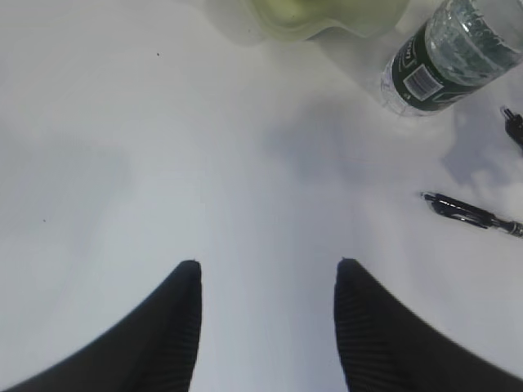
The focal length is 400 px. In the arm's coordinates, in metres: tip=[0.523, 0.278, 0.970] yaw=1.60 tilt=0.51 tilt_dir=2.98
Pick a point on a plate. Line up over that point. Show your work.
Plate: pixel (328, 15)
Where the gripper would land: (238, 255)
Error right in the image ≈ 0.070 m
Error up in the image ≈ 0.191 m
Image right, in the arm's axes = (cos(yaw), sin(yaw)) = (cos(1.60), sin(1.60)) = (-0.029, 1.000)
Image up, in the arm's axes = (-sin(yaw), cos(yaw)) = (-1.000, -0.029)
Move = error right × image right + error up × image up = 0.070 × (-0.029, 1.000) + 0.191 × (-1.000, -0.029) = (-0.193, 0.064) m
Goal = tip + move = (0.523, 0.278) + (-0.193, 0.064) = (0.330, 0.342) m
Length of the move = √((-0.193)² + 0.064²) = 0.203 m
Lined up to begin with (within 0.02 m)? 0.203 ≥ 0.02, so no
